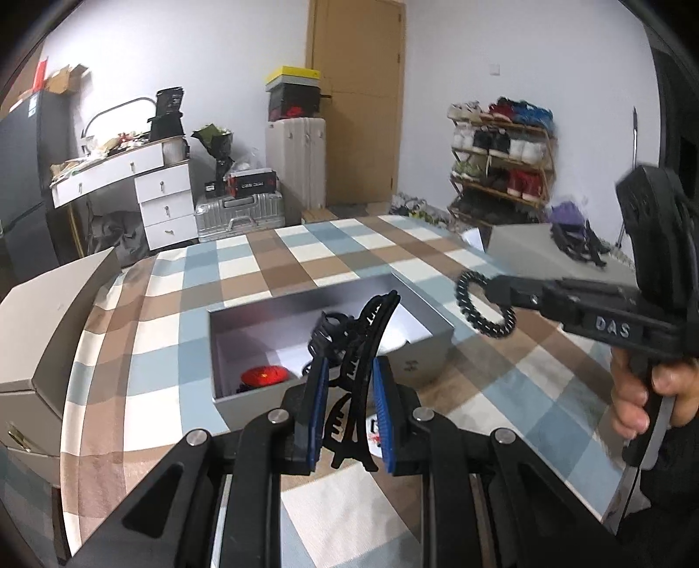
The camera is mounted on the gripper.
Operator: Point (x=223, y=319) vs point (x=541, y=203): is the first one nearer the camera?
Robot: Yes
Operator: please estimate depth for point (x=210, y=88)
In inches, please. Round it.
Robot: Roughly 48 inches.
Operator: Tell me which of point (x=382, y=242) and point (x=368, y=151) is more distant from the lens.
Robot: Point (x=368, y=151), I'd say.
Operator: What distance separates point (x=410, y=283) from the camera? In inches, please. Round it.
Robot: It's roughly 15 inches from the lens.
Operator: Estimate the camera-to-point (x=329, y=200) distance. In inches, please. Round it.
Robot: 85 inches or so.
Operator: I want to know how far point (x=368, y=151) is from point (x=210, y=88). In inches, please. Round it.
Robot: Close to 56 inches.
